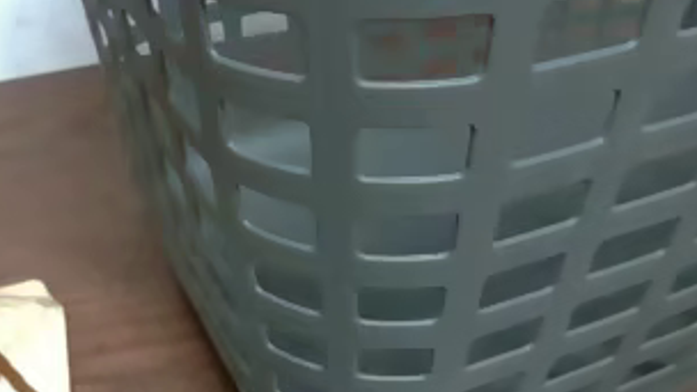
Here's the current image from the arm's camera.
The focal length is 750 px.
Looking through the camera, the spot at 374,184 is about 0.161 metres away.
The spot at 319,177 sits 0.160 metres from the camera.
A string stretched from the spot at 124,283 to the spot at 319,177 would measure 0.240 metres.
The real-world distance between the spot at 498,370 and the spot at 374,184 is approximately 0.086 metres.
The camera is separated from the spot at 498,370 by 0.219 metres.
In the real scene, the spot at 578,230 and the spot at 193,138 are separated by 0.094 metres, point to point.
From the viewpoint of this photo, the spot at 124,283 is 0.369 metres away.
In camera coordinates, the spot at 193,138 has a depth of 0.169 metres.
